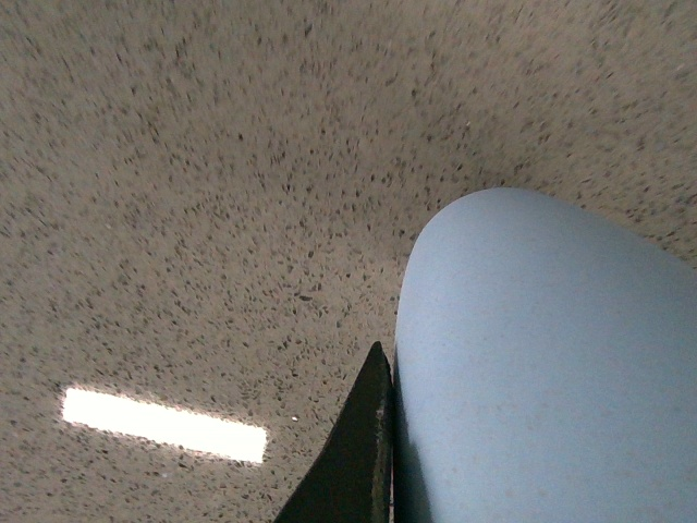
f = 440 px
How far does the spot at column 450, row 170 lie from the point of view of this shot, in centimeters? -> Roughly 17.7 centimeters from the viewpoint.
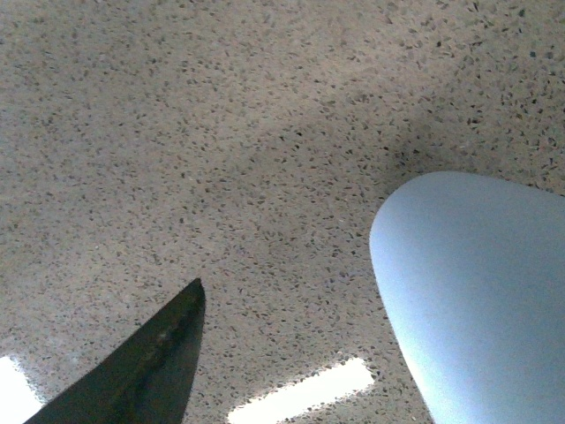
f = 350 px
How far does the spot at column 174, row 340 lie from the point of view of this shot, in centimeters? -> Roughly 7.7 centimeters from the viewpoint.
